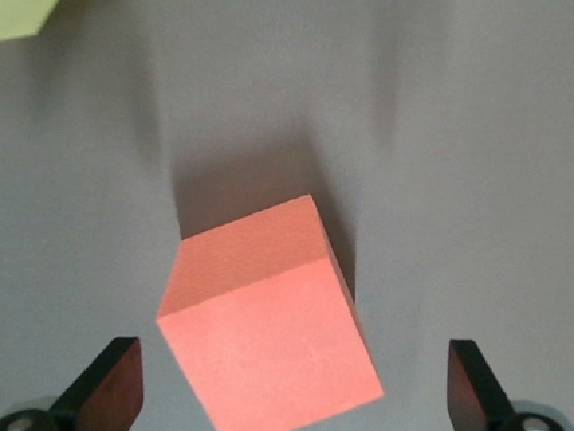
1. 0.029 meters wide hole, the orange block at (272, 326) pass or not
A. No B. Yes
A
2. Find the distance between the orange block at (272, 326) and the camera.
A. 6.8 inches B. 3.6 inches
A
